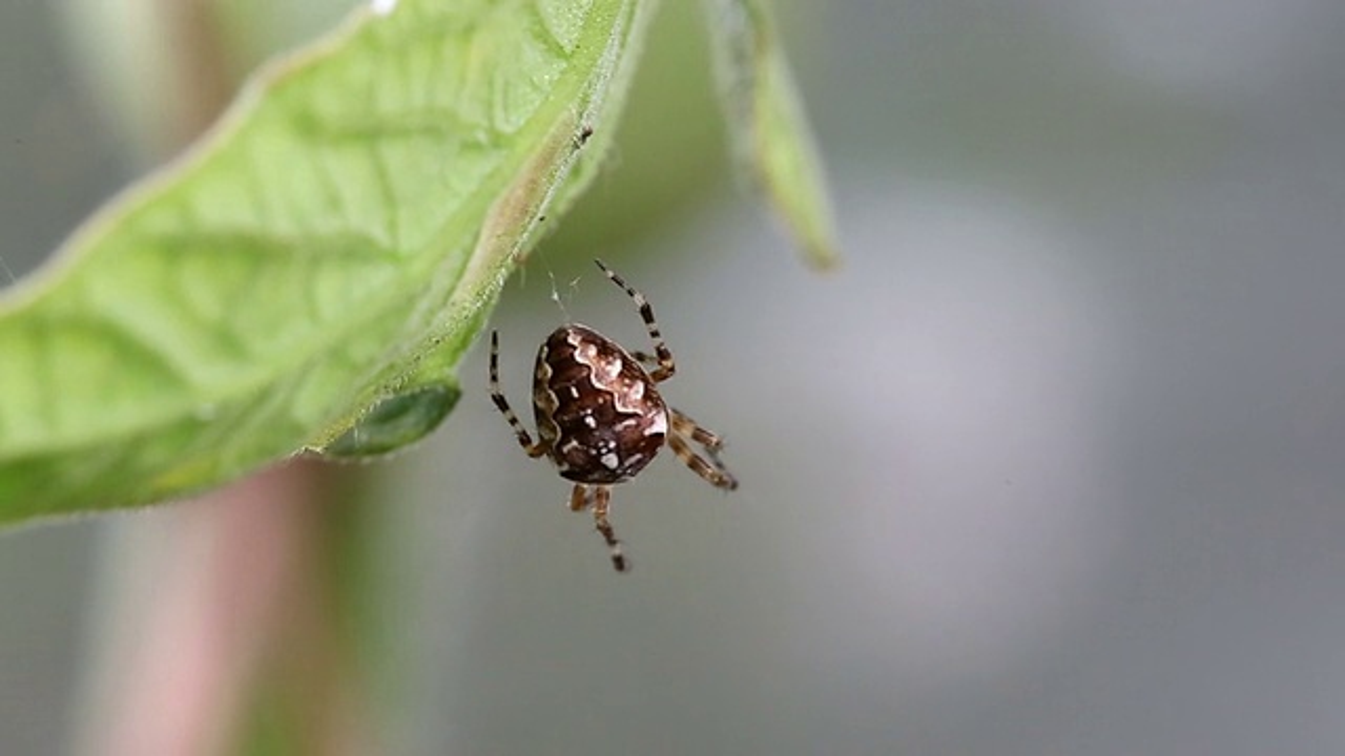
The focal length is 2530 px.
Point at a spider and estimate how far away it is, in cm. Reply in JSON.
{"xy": [606, 414], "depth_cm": 14.3}
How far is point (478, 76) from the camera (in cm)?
8.4
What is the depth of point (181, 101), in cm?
12.5
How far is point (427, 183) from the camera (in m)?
0.083
